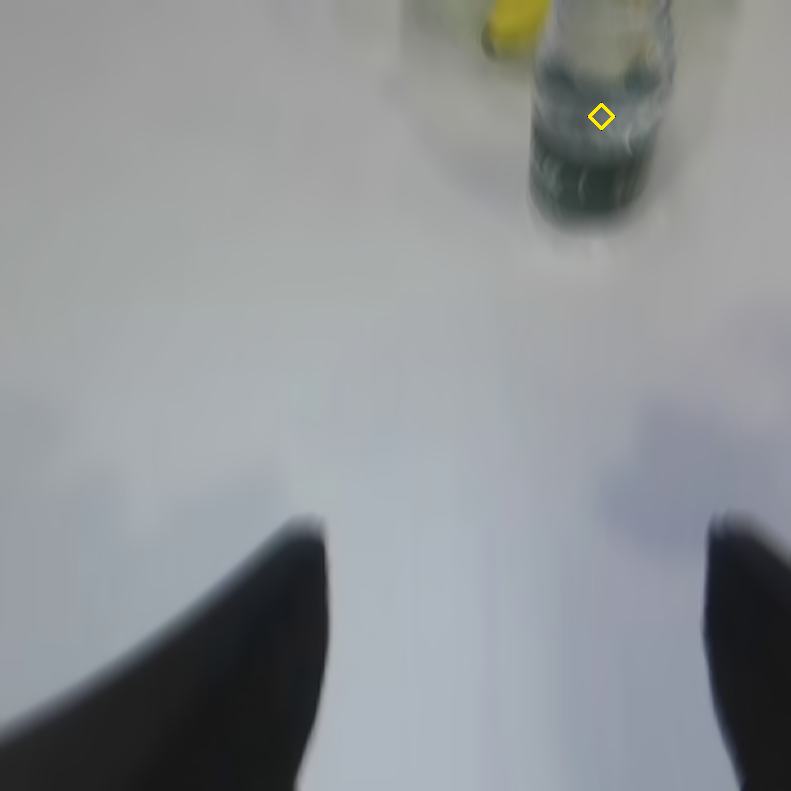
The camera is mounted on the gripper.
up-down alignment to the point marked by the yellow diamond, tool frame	up by 2.0 in
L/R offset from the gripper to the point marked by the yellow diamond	right by 1.4 in
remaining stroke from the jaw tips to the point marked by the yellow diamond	9.5 in
